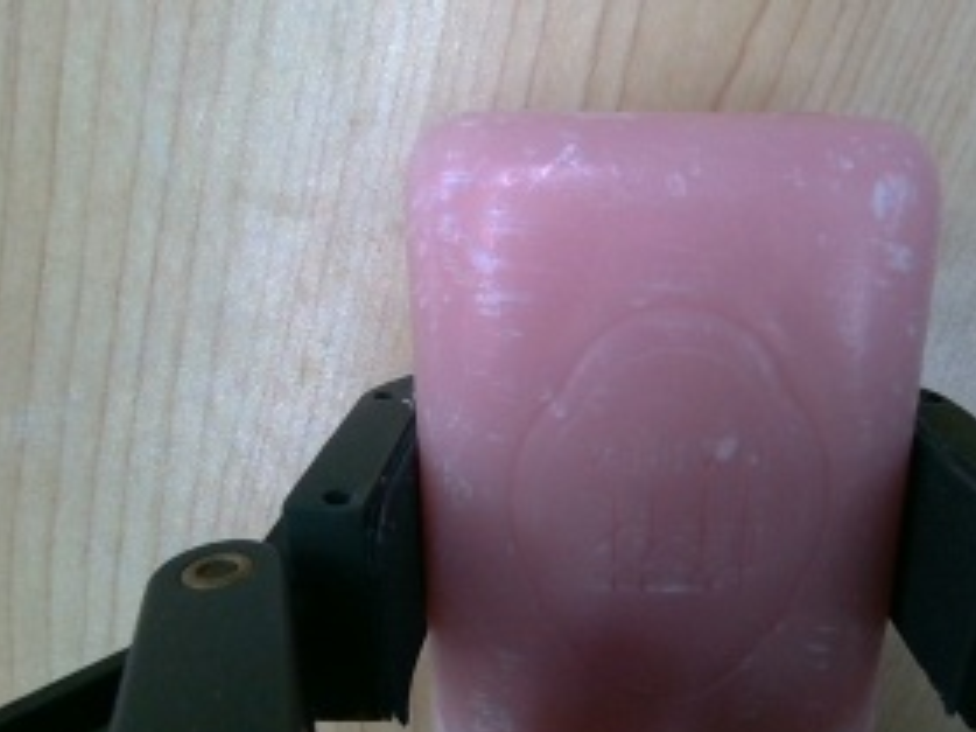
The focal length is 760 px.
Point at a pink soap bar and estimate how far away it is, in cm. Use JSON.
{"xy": [669, 260], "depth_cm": 7.2}
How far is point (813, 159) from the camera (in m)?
0.070
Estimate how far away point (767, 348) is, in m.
0.074
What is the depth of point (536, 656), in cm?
8.4
